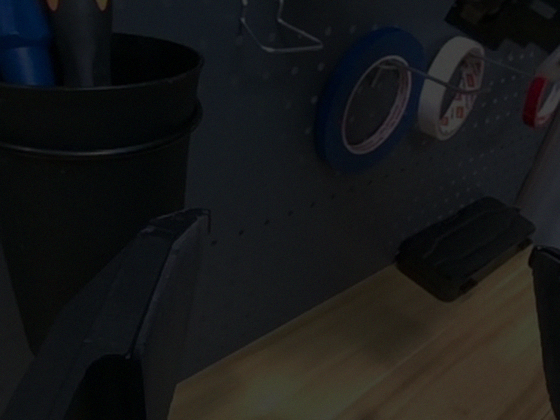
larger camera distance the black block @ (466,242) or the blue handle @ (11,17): The black block
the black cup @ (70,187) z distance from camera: 8.3 in
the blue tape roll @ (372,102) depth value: 17.4 in
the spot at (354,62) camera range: 15.7 in
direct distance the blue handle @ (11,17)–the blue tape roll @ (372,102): 11.0 in
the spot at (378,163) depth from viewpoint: 19.7 in
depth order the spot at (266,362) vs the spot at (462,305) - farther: The spot at (462,305)
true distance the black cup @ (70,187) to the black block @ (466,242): 20.4 in
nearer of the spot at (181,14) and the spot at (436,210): The spot at (181,14)
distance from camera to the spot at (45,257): 8.9 in
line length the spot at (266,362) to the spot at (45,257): 12.7 in
